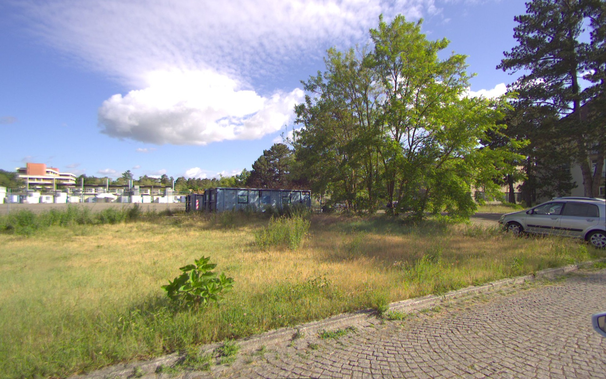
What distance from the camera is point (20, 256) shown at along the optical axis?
23.5 feet

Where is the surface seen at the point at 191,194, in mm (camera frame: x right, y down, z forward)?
(-8780, 165, 23948)

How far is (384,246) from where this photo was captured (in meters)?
8.85

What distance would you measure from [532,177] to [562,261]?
169 ft

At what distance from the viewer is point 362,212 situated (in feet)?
53.4

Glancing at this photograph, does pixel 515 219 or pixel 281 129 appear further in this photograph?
pixel 281 129

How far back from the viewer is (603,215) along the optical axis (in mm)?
9899

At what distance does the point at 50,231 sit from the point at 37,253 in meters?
4.58

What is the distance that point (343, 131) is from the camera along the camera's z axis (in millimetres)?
18401

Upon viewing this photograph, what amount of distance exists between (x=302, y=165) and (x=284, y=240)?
25.6 feet

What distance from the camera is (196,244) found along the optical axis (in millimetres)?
9137

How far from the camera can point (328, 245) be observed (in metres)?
9.06

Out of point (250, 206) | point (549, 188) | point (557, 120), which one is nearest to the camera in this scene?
point (250, 206)

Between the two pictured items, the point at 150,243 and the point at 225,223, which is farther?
the point at 225,223

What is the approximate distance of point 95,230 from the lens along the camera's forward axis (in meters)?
11.7

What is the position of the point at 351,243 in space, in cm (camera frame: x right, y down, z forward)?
(113, 122, 758)

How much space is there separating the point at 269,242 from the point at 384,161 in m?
9.09

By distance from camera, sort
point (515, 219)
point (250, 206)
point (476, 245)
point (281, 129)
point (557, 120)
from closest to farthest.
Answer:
1. point (476, 245)
2. point (515, 219)
3. point (250, 206)
4. point (281, 129)
5. point (557, 120)

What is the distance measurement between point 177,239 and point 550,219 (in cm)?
1278

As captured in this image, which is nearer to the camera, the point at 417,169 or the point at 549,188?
the point at 417,169

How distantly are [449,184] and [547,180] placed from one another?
4575 cm

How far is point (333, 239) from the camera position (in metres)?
9.50

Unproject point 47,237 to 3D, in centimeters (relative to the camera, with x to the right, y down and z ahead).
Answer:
(-860, 146, 1037)
